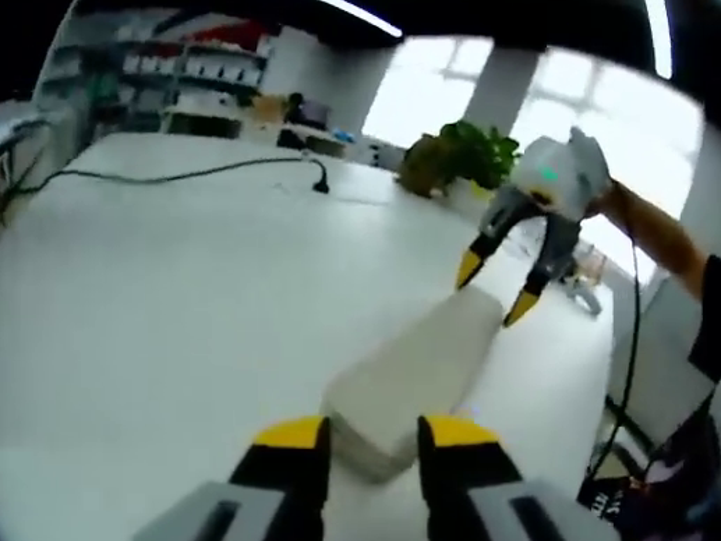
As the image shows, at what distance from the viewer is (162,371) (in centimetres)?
12.9

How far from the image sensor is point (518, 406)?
0.658 ft

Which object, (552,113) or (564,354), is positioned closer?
(564,354)

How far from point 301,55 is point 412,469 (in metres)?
5.377

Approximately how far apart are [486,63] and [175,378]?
358.1 centimetres

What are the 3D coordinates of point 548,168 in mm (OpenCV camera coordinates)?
(149, -85, 189)

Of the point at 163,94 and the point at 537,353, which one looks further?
the point at 163,94

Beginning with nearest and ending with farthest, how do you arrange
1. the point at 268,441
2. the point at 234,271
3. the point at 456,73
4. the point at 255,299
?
the point at 268,441 < the point at 255,299 < the point at 234,271 < the point at 456,73

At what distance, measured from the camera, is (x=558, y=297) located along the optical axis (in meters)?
0.576

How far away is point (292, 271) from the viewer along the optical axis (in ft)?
0.891

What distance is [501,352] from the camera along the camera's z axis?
0.888 ft

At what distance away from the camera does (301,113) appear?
307.7cm

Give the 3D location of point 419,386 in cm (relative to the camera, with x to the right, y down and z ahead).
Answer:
(3.2, 6.4, 15.0)

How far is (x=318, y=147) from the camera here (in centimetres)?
328.3

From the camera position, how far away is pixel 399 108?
346.5cm

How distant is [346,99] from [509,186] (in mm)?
4879

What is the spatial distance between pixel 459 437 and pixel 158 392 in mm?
144
